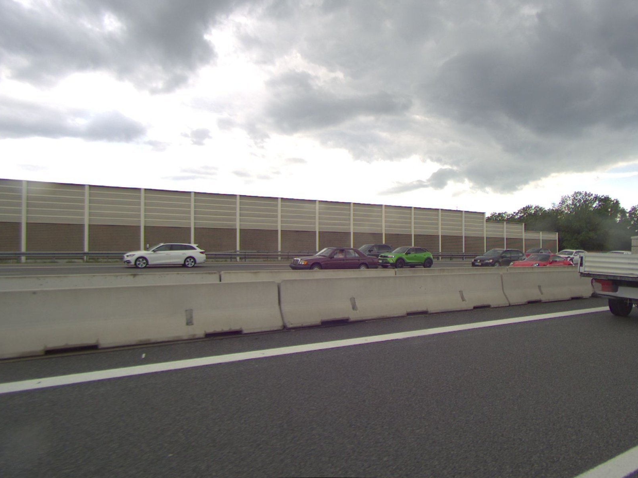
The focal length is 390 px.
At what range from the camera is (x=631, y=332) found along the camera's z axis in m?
6.55

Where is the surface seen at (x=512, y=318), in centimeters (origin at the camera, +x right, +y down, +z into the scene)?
(379, 150, 761)

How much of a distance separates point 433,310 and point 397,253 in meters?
18.3

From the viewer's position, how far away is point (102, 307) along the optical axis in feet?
18.1

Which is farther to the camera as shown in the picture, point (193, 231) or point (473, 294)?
point (193, 231)

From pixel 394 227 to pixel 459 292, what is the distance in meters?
35.6

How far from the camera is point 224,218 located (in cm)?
3608

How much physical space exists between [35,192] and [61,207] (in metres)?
1.95

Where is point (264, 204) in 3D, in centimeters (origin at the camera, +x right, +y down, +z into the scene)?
(-516, -320, 3768)

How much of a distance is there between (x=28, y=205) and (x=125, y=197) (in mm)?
6560

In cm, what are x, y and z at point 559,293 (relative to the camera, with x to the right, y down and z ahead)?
(430, 93, 694)

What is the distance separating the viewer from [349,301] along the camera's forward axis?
7.50 meters

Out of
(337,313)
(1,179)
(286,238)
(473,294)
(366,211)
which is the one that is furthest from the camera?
(366,211)

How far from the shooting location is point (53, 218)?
101 feet

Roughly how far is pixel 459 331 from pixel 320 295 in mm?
2478

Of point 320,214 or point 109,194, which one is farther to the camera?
point 320,214

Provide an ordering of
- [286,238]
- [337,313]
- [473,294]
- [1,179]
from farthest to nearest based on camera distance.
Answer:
1. [286,238]
2. [1,179]
3. [473,294]
4. [337,313]

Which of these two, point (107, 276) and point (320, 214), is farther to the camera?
point (320, 214)

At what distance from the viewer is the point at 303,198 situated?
129 feet

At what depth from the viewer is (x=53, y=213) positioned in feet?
101

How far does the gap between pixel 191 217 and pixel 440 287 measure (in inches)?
1169

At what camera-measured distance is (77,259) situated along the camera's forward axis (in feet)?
86.3

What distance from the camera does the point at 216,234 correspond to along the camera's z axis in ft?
117
